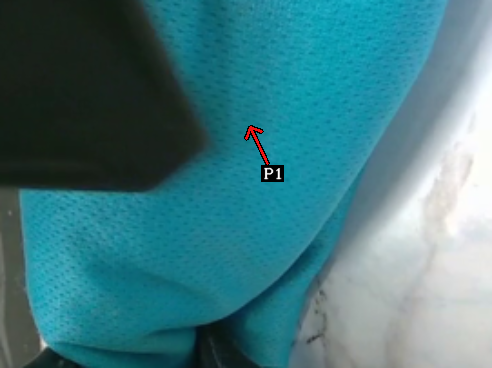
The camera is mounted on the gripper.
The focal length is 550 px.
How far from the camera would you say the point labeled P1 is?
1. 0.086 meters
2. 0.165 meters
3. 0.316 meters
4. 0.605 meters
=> 1
